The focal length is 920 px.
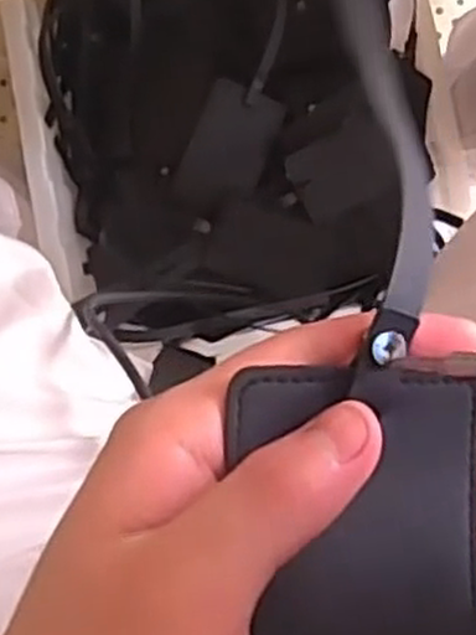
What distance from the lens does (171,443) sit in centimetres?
21.7

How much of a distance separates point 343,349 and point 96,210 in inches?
21.19

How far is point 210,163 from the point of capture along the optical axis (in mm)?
692

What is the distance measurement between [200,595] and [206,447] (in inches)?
1.32

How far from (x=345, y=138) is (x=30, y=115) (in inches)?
9.58

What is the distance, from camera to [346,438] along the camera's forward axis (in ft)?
0.702

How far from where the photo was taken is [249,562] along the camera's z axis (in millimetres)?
203

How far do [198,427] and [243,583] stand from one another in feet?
0.117

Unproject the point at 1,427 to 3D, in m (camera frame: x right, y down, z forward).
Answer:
(-0.100, 0.045, 0.402)

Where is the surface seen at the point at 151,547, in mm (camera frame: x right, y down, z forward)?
(-18, 48, 204)

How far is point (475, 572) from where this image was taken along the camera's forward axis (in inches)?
9.19

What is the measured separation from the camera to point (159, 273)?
0.697 meters

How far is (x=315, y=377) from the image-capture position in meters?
0.222

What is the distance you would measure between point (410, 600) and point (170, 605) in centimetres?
6.2

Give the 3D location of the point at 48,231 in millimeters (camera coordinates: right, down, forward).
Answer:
(-144, -66, 698)

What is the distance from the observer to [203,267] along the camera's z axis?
0.701m

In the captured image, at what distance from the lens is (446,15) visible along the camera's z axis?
34.77 inches

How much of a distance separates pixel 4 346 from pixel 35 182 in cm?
29.7
